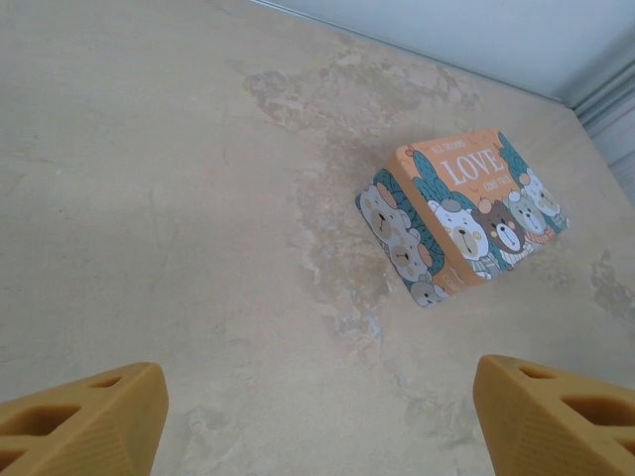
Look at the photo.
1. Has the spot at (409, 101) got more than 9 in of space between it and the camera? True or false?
True.
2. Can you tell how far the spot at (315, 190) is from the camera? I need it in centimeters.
Looks like 36.1 cm.
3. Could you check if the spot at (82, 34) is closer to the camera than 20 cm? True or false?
False.
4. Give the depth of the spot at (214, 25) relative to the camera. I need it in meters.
I'd estimate 0.417 m.
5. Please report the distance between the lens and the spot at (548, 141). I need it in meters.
Close to 0.630 m.
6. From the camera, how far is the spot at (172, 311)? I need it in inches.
Approximately 10.1 in.
